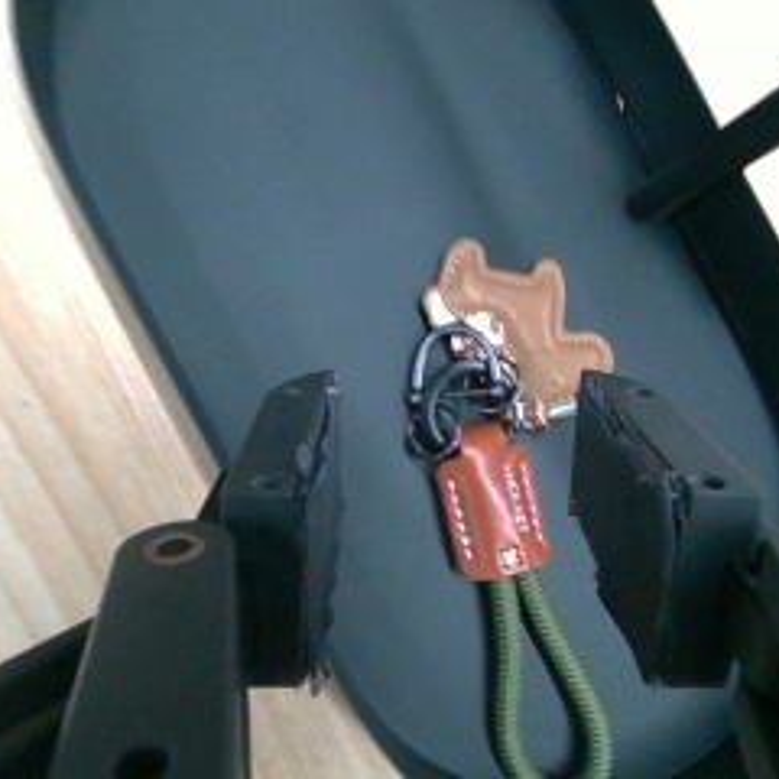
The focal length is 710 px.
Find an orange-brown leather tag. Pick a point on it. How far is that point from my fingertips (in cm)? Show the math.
Where the fingertips would meet: at (453, 430), depth ≈ 11.2 cm
Orange-brown leather tag: at (488, 485), depth ≈ 18.9 cm
Forward = object depth − fingertip depth = 18.9 − 11.2 = 7.7 cm
Right of the fingertips ≈ 1.5 cm
Down from the fingertips ≈ 1.9 cm
Straight-line distance = √(forward² + right² + down²) = √(7.7² + 1.5² + 1.9²) = 8.1 cm
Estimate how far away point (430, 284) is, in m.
0.198
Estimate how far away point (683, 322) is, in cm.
21.0
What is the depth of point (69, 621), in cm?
17.4
